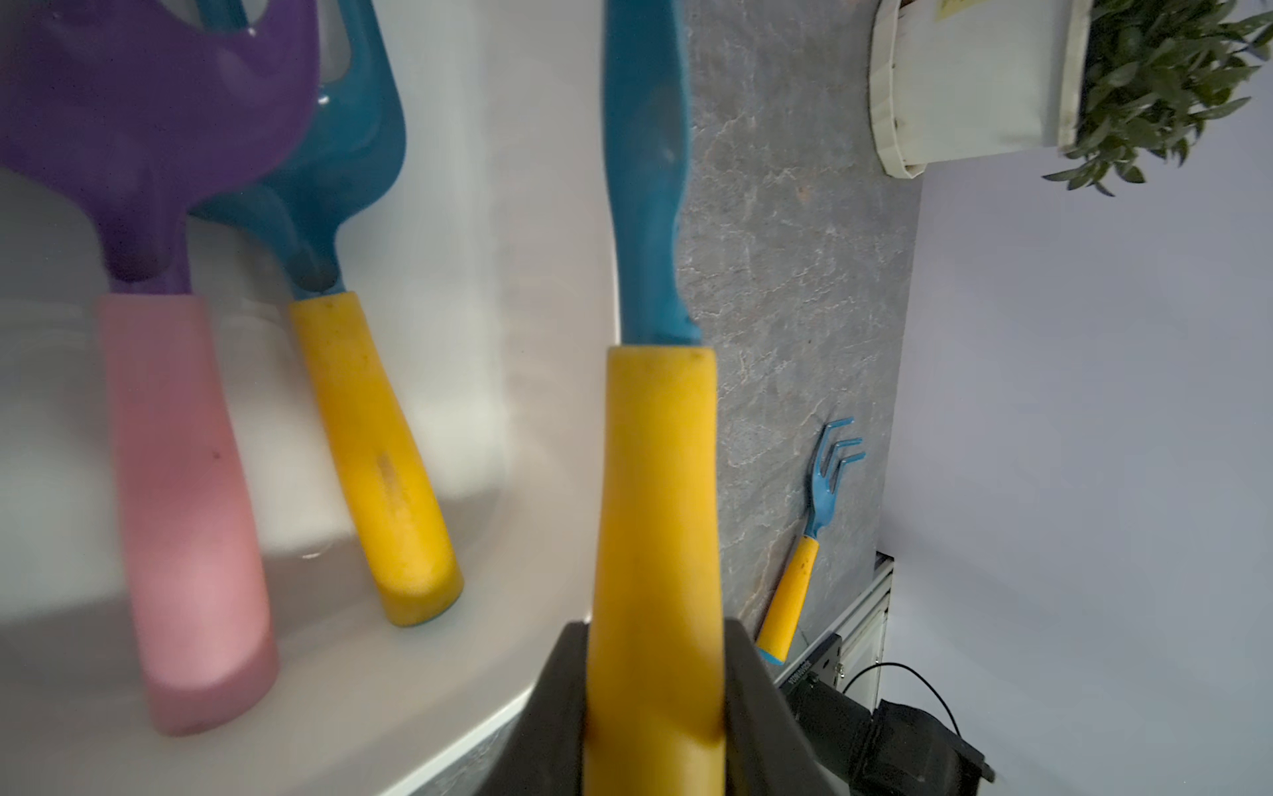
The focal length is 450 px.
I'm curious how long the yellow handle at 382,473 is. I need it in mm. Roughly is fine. 98
